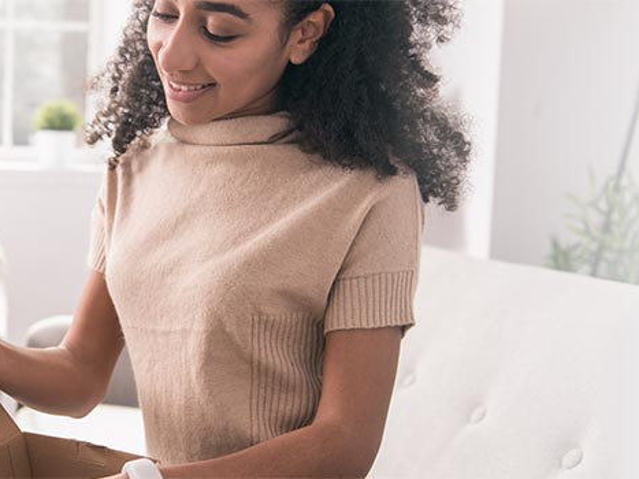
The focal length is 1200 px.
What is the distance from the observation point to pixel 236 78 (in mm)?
1066

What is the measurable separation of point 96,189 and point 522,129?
1.56 meters

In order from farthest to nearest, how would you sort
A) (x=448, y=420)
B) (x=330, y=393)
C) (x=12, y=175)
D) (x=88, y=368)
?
(x=12, y=175)
(x=448, y=420)
(x=88, y=368)
(x=330, y=393)

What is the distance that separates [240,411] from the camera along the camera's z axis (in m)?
1.09

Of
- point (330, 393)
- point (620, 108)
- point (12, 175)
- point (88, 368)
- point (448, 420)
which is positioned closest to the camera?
point (330, 393)

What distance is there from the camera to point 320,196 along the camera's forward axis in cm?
107

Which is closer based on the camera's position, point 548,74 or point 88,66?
point 548,74

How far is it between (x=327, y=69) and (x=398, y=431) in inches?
32.8

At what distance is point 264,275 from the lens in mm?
1060

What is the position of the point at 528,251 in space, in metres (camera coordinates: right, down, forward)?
(0.49, 0.03, 2.78)

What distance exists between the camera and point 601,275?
8.49ft

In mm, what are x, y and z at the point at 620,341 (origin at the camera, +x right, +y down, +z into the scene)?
(377, 128, 1492)

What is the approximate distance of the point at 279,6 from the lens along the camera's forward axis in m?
1.05

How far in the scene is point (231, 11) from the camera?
1.03 meters

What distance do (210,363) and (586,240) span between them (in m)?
1.67

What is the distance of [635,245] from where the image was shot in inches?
97.9

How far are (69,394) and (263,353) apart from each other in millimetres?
258

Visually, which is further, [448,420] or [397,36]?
[448,420]

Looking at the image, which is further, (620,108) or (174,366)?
(620,108)

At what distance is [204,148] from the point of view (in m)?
1.16

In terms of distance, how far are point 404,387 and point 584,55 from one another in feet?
3.52

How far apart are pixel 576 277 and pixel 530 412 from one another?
21cm

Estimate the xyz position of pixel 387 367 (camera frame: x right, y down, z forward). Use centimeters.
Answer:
(6, 11, 104)
